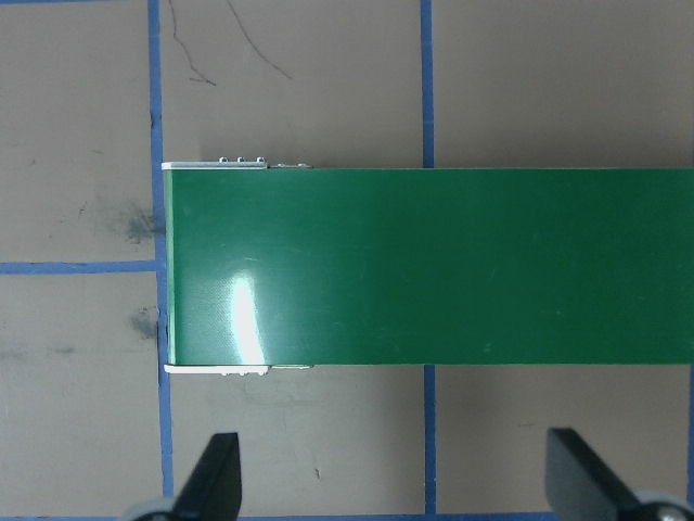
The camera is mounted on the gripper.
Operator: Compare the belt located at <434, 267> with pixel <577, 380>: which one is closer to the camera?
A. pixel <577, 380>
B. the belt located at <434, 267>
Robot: B.
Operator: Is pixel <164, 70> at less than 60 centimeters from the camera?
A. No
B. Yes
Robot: B.
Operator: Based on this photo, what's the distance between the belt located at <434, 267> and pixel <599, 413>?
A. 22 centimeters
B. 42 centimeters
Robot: A.
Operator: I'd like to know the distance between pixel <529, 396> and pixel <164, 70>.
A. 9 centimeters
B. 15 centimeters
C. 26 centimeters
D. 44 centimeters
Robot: D.
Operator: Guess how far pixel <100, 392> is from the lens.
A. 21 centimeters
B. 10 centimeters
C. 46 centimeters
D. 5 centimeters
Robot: C.
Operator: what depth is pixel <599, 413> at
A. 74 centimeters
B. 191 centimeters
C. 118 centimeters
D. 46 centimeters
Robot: D.
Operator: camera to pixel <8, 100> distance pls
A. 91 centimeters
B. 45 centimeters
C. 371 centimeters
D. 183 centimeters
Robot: B.
